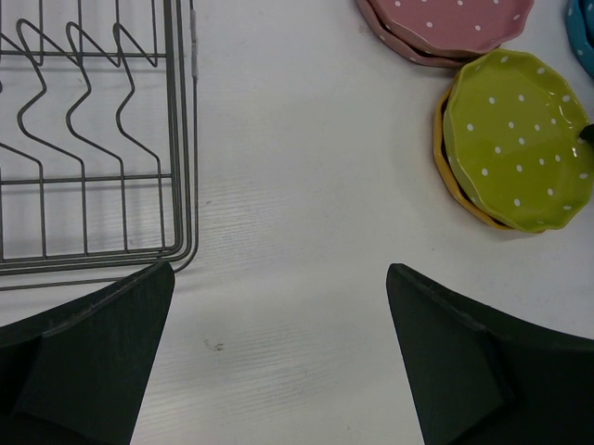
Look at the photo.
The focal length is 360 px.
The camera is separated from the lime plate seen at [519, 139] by 37.6 centimetres.
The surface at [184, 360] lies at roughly 31.2 centimetres from the camera.
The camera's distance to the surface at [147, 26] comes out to 33.8 centimetres.
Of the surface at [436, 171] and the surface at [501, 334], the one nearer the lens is the surface at [501, 334].
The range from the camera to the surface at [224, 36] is 35.3 centimetres.
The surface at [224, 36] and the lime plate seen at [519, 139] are 32.0 centimetres apart.
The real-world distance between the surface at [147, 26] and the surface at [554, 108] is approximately 43.5 centimetres.
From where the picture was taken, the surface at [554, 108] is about 39.7 centimetres away.
